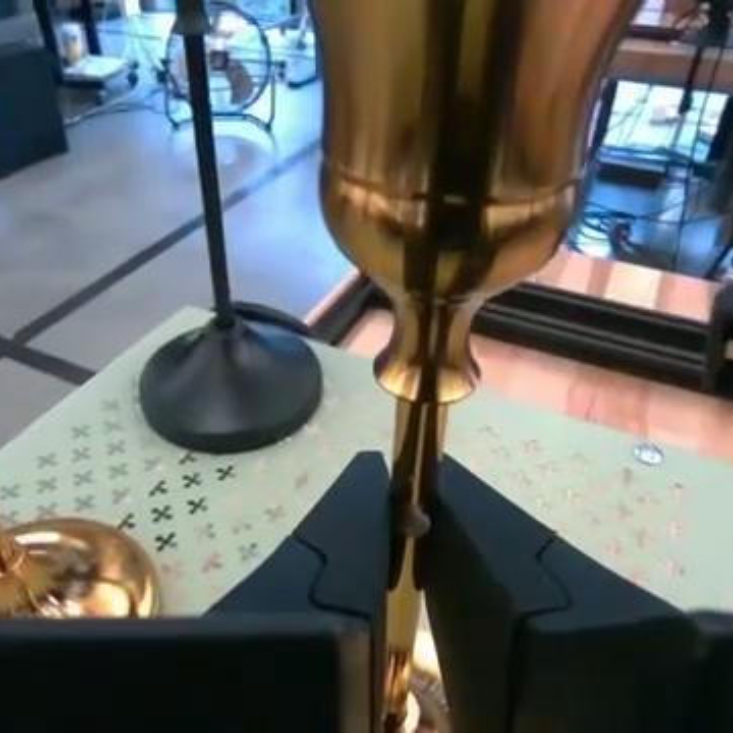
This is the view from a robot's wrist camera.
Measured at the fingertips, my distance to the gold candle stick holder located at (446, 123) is six centimetres.
